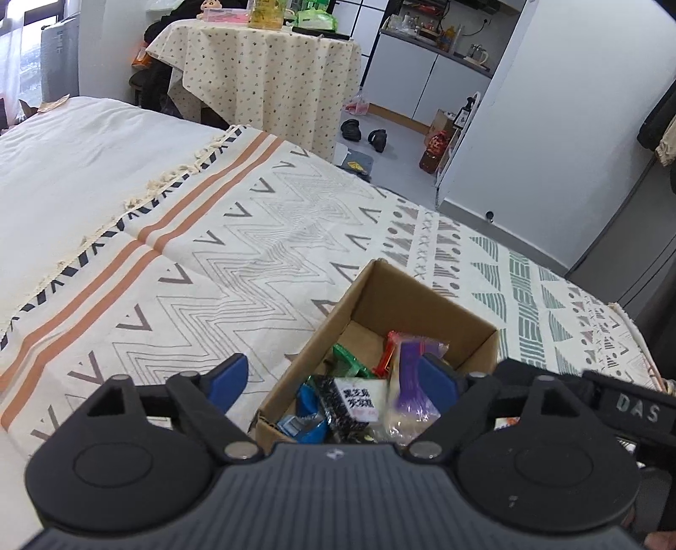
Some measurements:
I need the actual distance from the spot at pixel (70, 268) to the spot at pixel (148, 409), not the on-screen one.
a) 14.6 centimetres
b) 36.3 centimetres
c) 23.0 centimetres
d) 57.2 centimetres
b
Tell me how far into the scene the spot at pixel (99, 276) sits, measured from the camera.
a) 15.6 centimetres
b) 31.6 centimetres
b
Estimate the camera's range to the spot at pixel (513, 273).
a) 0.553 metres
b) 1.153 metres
a
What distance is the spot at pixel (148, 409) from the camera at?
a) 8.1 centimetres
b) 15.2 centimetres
a
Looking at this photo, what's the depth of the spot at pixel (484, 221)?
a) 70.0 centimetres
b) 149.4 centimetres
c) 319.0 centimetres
b
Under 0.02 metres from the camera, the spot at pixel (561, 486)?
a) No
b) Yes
a
